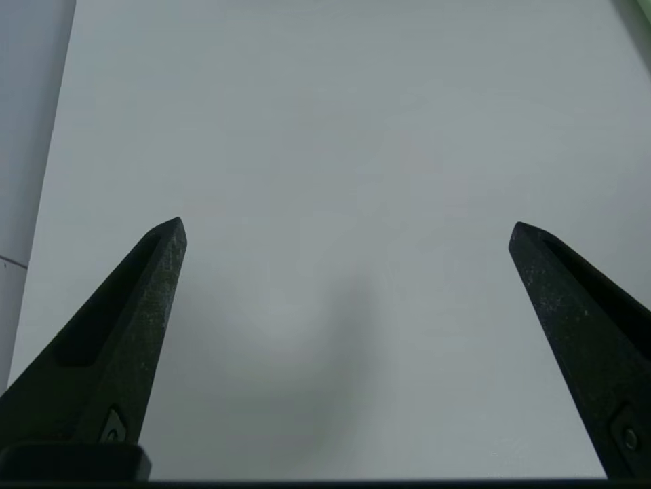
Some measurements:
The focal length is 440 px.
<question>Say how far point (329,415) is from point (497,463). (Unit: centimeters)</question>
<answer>About 8.2 centimeters, straight-line.</answer>
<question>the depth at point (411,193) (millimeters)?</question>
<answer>About 263 millimeters.</answer>
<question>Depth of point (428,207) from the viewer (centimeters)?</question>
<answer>It's roughly 25.8 centimeters from the lens.</answer>
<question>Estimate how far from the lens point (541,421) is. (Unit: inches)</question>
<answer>8.1 inches, roughly.</answer>
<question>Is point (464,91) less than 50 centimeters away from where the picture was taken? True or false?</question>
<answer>True.</answer>
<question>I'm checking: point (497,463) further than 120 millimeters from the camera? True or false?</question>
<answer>True.</answer>
